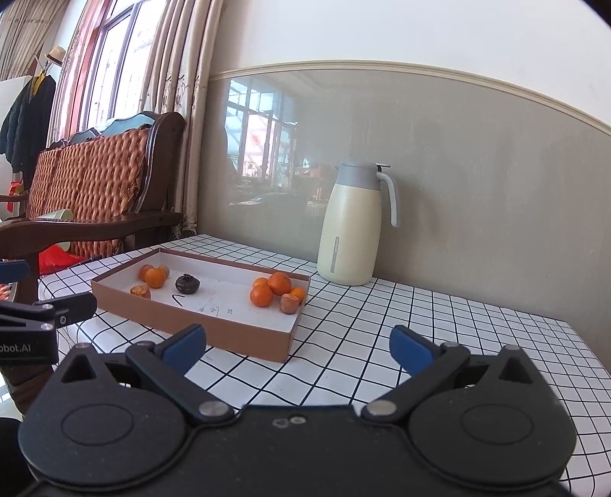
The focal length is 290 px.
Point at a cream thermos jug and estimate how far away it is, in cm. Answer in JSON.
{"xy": [349, 226], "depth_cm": 60.2}
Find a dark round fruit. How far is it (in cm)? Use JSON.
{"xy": [187, 284], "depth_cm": 48.2}
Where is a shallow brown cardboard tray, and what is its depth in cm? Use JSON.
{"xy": [214, 325], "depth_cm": 34.8}
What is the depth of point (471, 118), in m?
0.555
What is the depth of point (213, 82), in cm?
83.2
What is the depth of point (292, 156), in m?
0.778
